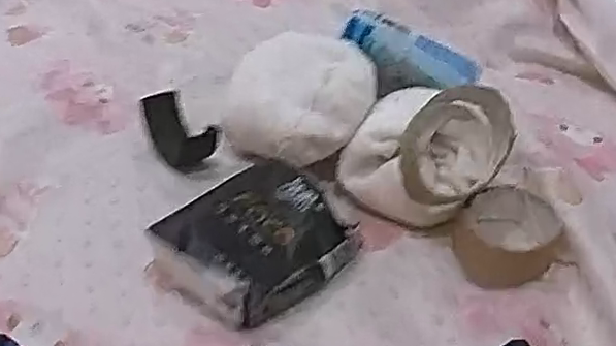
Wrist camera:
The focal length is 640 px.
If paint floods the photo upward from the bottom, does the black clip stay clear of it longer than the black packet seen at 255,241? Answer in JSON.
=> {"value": "yes"}
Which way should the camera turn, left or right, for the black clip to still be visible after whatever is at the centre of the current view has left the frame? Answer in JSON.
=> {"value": "left"}
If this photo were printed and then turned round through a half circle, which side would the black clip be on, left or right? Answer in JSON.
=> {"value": "right"}
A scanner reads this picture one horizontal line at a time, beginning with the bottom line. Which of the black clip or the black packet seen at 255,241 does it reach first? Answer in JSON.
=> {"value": "the black packet"}
